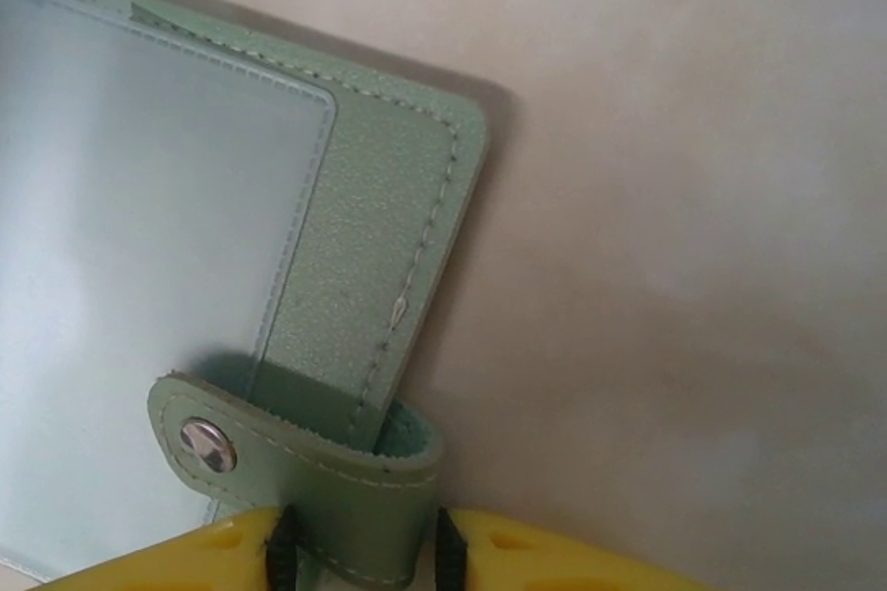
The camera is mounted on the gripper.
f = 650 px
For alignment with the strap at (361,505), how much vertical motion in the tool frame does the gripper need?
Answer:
Up by 0.011 meters.
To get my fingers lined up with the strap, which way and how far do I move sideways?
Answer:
Left by 0.001 meters.
